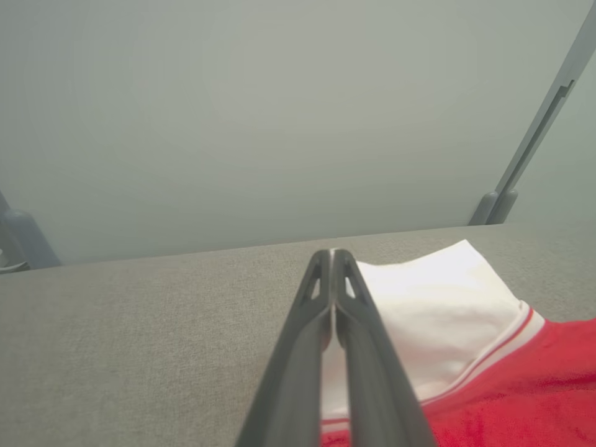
Prompt: quick q: the spot at pixel 148,41 under 7 inches from the cam? Return a boolean.
Response: False

Prompt: Find the depth of the spot at pixel 384,207. No need to be exact.
Response: Its depth is about 23 inches.

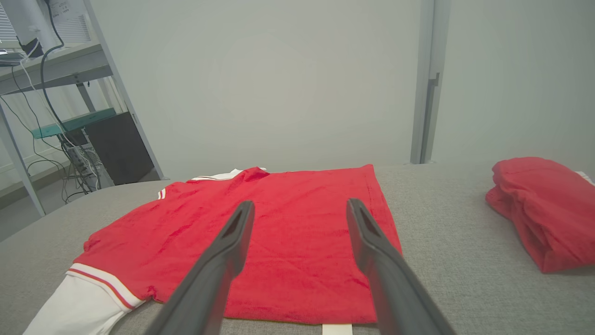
Prompt: quick q: the spot at pixel 235,320 under 5 inches from the cam? Return a boolean.
Response: False

Prompt: Find the depth of the spot at pixel 551,315. No need to be exact.
Response: Its depth is about 7 inches.

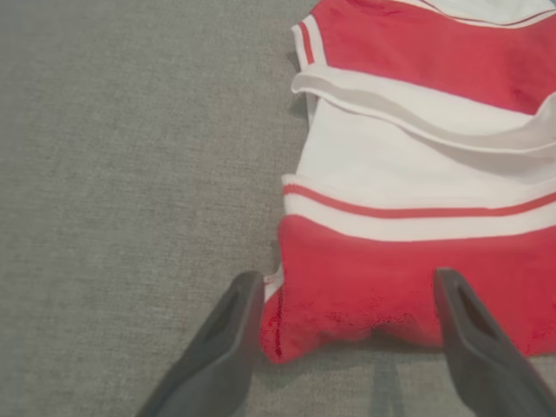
Prompt: quick q: the spot at pixel 378,233 under 2 inches from the cam? Return a boolean.
Response: False

Prompt: Find the depth of the spot at pixel 27,28. No need to be exact.
Response: Its depth is about 9 inches.

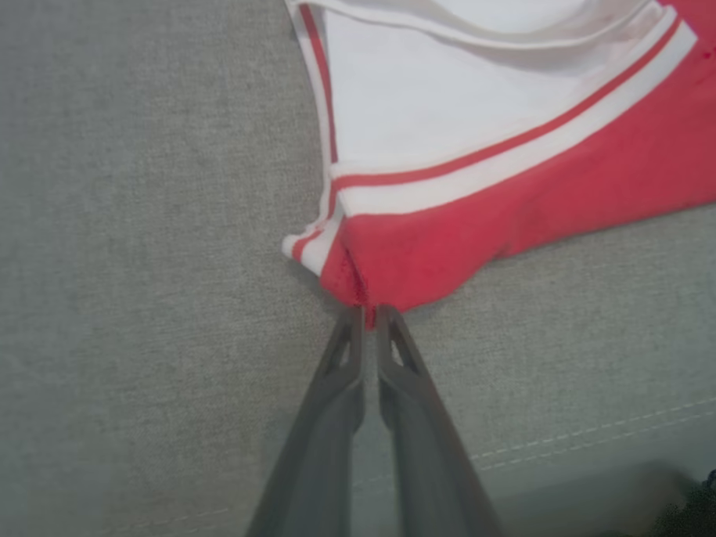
Prompt: quick q: the spot at pixel 300,308 under 4 inches from the cam? Return a boolean.
Response: False

Prompt: Find the depth of the spot at pixel 322,66. No need to be exact.
Response: Its depth is about 5 inches.

